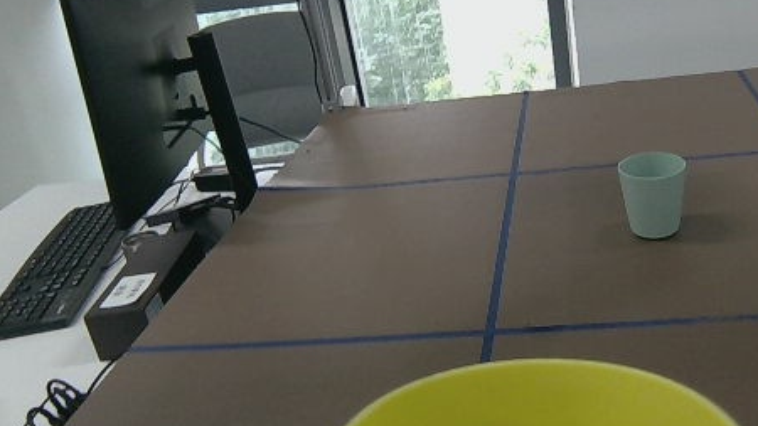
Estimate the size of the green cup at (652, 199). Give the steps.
Real size ~ 10.5 cm
Opposite edges: (652, 152), (652, 238)
Size in pixels = 238 - 152 = 86 px
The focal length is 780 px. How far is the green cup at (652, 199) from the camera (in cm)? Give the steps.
Distance = focal length * real size / size in pixels = 780 * 10.5 / 86 = 95.2 cm
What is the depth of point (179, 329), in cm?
87.2
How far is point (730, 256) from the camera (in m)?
0.87
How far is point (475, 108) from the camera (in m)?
1.46
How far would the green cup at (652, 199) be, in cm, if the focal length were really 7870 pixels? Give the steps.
Distance = focal length * real size / size in pixels = 7870 * 10.5 / 86 = 960.9 cm
